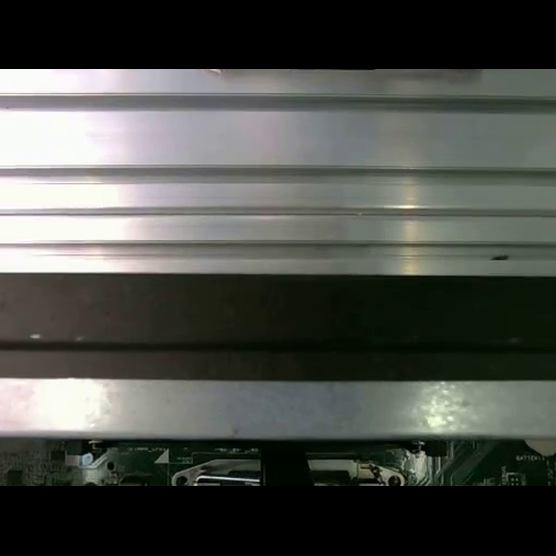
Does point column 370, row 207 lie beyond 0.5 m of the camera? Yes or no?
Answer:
No
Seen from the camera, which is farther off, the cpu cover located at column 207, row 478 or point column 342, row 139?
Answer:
Point column 342, row 139
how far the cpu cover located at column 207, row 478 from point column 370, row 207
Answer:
Approx. 0.160 m
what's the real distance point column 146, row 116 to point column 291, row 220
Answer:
Approx. 0.096 m
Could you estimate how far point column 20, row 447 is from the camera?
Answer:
Approx. 0.184 m
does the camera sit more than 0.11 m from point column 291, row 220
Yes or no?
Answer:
Yes
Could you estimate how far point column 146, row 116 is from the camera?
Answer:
Approx. 0.235 m
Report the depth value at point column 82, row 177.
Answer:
Approx. 0.232 m
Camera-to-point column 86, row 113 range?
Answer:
Approx. 0.233 m
